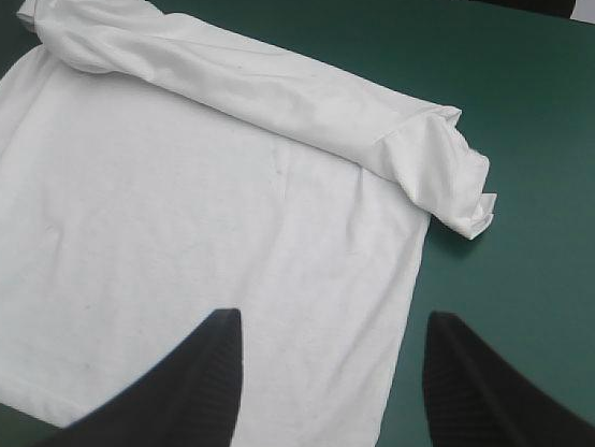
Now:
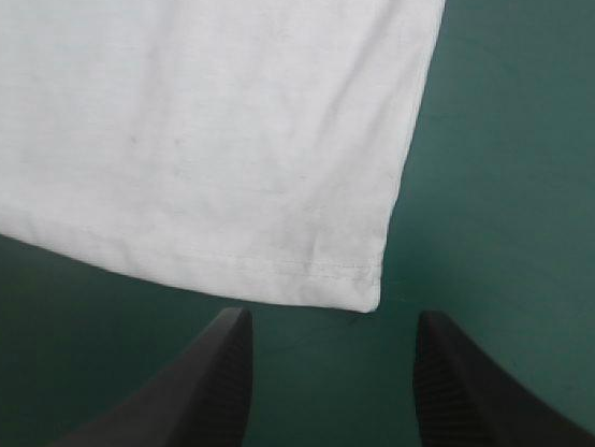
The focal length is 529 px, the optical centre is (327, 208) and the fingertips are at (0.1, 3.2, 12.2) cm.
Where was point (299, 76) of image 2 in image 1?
[317, 347]
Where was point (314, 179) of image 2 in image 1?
[322, 419]
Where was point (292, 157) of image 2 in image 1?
[309, 401]
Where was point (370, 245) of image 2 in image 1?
out of view
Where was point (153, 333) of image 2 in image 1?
out of view
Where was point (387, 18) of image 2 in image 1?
[374, 317]
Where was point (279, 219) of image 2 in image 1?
[297, 446]
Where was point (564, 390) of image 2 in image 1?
out of view
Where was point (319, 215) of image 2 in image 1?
[325, 445]
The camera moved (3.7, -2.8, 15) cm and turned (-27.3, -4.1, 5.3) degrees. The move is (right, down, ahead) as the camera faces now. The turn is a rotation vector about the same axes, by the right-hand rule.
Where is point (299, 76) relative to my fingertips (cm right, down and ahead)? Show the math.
Match in image 1: (317, 347)
Lens distortion: small
Corrected for the turn = (317, 347) rotated by (27.3, 4.1, -5.3) degrees = (356, 89)
Parallax in x = 356 - 299 = 57 px
Pixels from centre = 356 - 327 = 29 px
Depth = (focal length * move right - pixels from centre * move ahead) / parallax = (529 * 3.7 - 29 * 15) / 57 = (1957.3 - 435) / 57 = 1522.3 / 57 = 26.7 cm
Right of the camera = (x - centre x) * depth / focal length = (299 - 327) * 26.7 / 529 = -1.4 cm
Down from the camera = (y - centre y) * depth / focal length = (76 - 208) * 26.7 / 529 = -6.7 cm
From the fingertips = (right, down, depth) - fingertips = (-1.4, -6.7, 26.7) - (0.1, 3.2, 12.2) = (-1.5, -9.9, 14.5) cm
Is that point where the fingertips would close? no
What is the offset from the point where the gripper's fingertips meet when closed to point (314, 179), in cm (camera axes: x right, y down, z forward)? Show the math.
Match in image 1: (322, 419)
Lens distortion: small
Corrected for the turn = (322, 419) rotated by (27.3, 4.1, -5.3) degrees = (367, 155)
Parallax in x = 367 - 314 = 53 px
Pixels from centre = 367 - 327 = 40 px
Depth = (focal length * move right - pixels from centre * move ahead) / parallax = (529 * 3.7 - 40 * 15) / 53 = (1957.3 - 600) / 53 = 1357.3 / 53 = 25.6 cm
Right of the camera = (x - centre x) * depth / focal length = (314 - 327) * 25.6 / 529 = -0.6 cm
Down from the camera = (y - centre y) * depth / focal length = (179 - 208) * 25.6 / 529 = -1.4 cm
From the fingertips = (right, down, depth) - fingertips = (-0.6, -1.4, 25.6) - (0.1, 3.2, 12.2) = (-0.7, -4.6, 13.4) cm
Is that point where the fingertips would close? no
